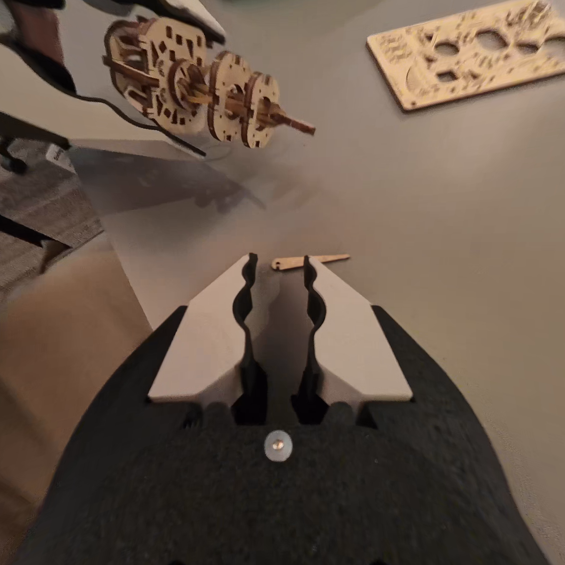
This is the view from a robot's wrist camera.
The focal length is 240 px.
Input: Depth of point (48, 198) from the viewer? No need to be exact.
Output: Approx. 38 in
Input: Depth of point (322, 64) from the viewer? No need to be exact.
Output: Approx. 8 in
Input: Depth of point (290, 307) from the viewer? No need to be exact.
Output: Approx. 6 in
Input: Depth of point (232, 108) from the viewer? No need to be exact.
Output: Approx. 5 in
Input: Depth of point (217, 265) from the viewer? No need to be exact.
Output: Approx. 6 in
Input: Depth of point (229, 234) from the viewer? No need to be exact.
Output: Approx. 7 in
